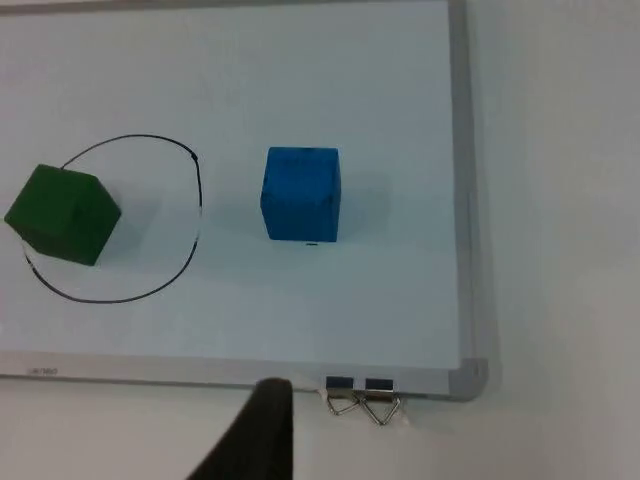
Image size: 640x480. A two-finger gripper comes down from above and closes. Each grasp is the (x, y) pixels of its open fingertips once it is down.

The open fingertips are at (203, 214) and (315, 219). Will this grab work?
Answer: No

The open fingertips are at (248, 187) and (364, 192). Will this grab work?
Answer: Yes

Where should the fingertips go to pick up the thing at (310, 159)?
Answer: [[256, 196], [353, 202]]

